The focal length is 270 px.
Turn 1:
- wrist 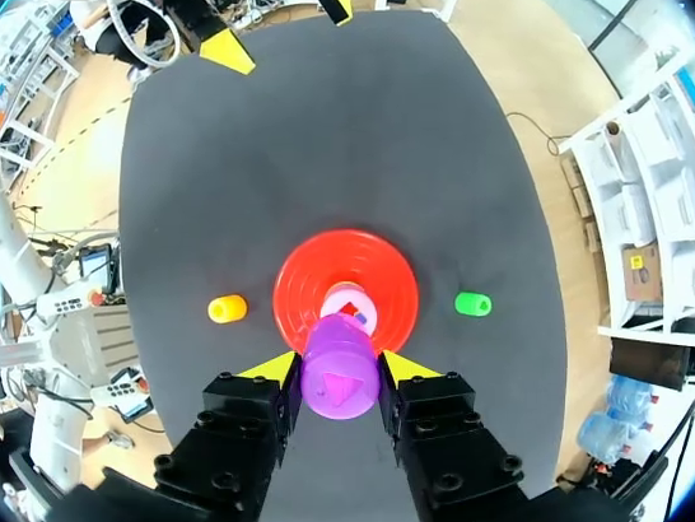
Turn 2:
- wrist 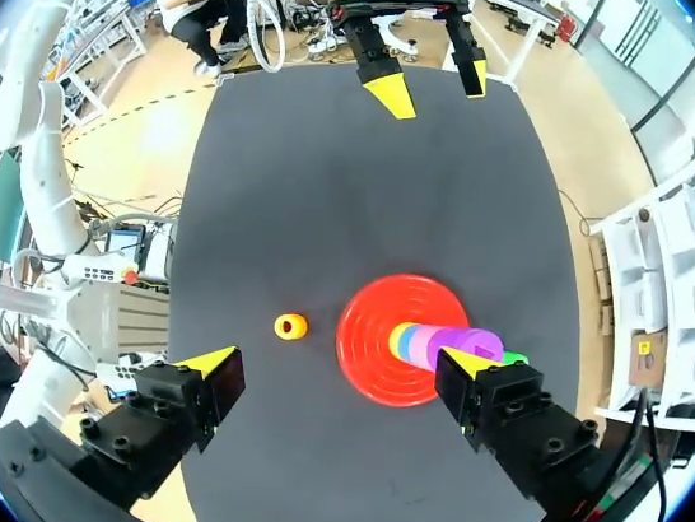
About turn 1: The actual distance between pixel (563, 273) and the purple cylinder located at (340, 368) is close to 1432mm.
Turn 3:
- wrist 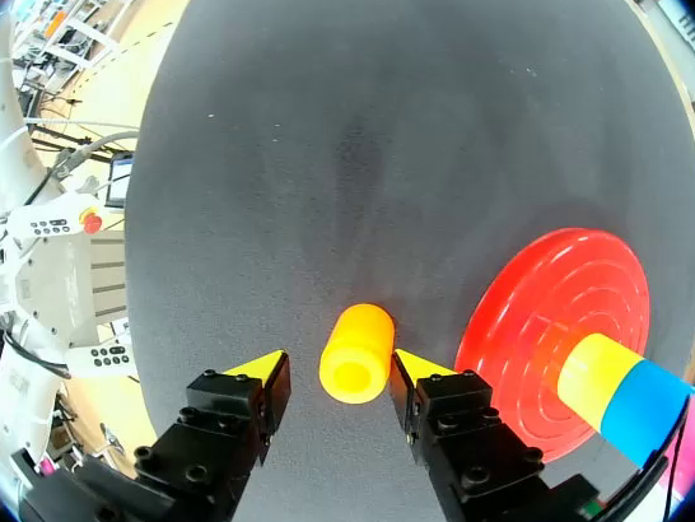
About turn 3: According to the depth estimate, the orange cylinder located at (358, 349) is 89mm from the camera.
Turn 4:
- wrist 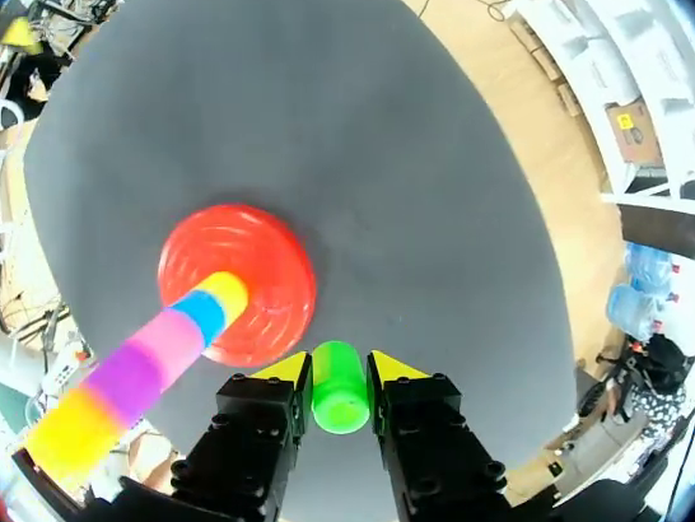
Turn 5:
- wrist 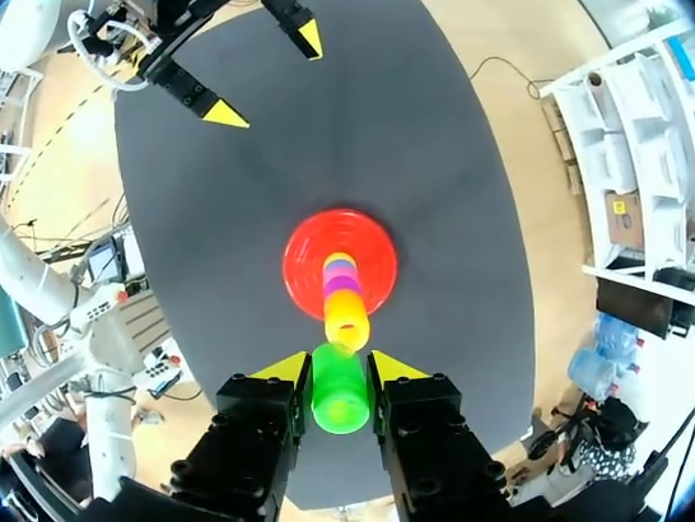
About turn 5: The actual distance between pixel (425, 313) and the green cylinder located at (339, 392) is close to 348mm.
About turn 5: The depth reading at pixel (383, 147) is 385mm.
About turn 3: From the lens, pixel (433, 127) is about 131mm away.
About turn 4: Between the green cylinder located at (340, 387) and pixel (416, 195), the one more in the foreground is the green cylinder located at (340, 387).
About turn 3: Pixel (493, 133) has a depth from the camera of 126mm.
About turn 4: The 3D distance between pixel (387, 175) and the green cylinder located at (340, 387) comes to 194mm.
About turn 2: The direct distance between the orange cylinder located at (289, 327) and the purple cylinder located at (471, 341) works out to 212mm.
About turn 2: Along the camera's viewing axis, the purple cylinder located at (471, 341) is 139mm out.
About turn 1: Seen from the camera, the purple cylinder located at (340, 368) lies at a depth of 91mm.
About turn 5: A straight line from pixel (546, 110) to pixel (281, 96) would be 1478mm long.
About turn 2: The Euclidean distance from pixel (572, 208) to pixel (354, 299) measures 1559mm.
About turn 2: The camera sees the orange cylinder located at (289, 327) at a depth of 297mm.
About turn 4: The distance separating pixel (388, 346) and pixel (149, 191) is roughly 325mm.
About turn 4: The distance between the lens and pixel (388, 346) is 284mm.
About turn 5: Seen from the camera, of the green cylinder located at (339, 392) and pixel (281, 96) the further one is pixel (281, 96).
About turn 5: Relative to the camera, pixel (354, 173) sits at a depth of 390mm.
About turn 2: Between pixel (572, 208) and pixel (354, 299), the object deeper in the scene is pixel (572, 208).
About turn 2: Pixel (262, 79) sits 449mm from the camera.
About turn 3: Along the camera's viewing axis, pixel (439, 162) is 132mm out.
